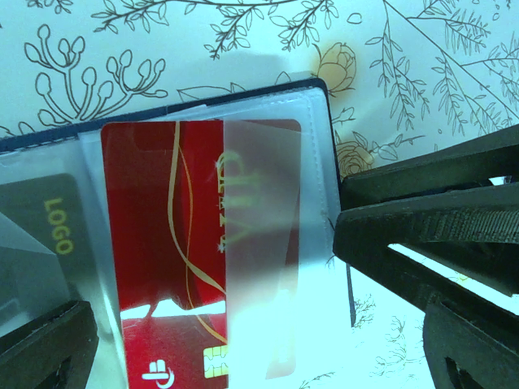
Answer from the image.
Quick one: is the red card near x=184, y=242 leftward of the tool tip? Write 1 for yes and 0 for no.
1

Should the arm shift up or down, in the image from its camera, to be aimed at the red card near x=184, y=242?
That's a move up.

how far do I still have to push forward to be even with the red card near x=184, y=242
0.012 metres in the pointing direction.

